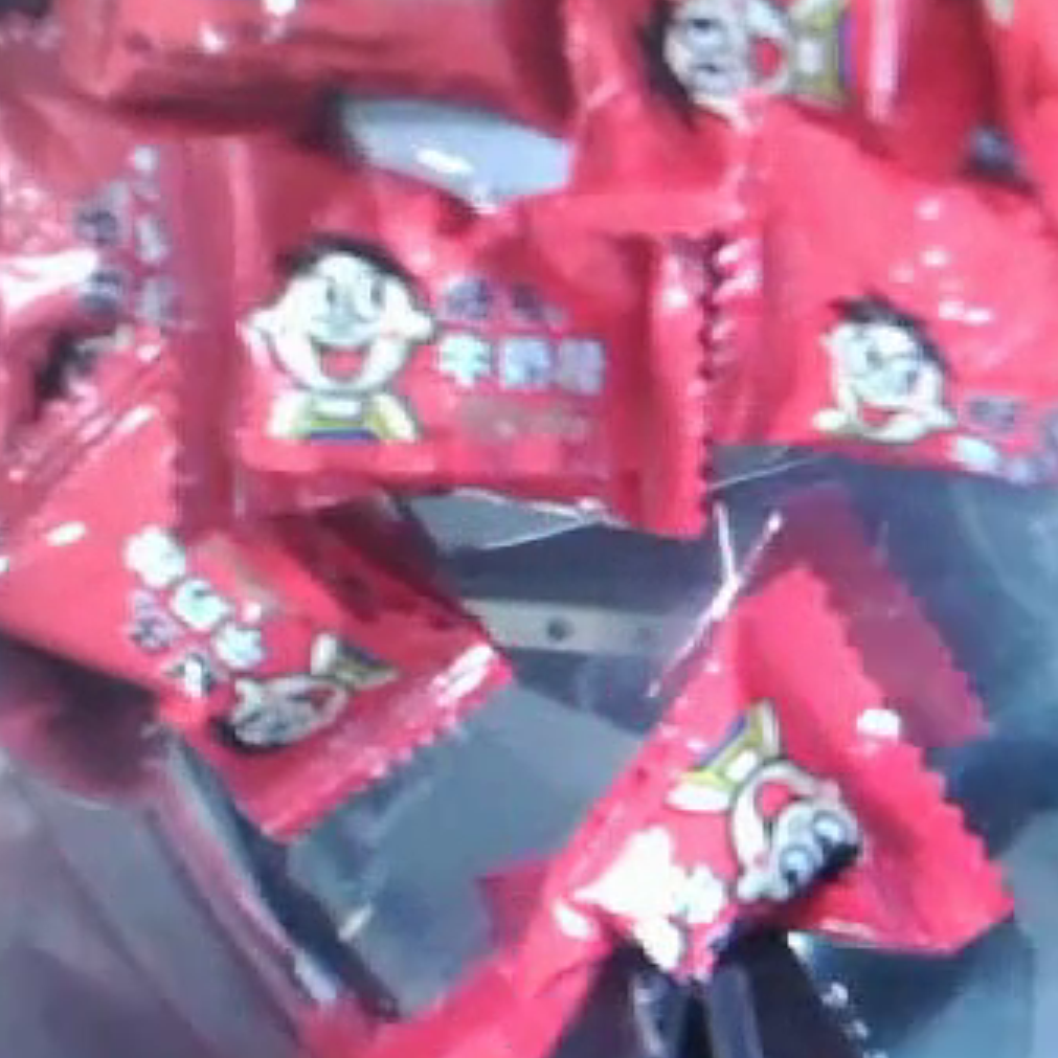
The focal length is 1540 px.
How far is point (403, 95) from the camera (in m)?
0.120
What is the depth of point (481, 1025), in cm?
13.8
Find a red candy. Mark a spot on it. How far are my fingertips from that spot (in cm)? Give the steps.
Where the fingertips would meet: pixel (699, 1045), depth ≈ 12.0 cm
Red candy: pixel (199, 23), depth ≈ 11.2 cm
Ahead = object depth − fingertip depth = 11.2 − 12.0 = -0.8 cm
Right of the fingertips ≈ -3.6 cm
Down from the fingertips ≈ -7.6 cm
Straight-line distance = √(ahead² + right² + down²) = √((-0.8)² + (-3.6)² + (-7.6)²) = 8.4 cm
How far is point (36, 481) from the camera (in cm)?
12.3
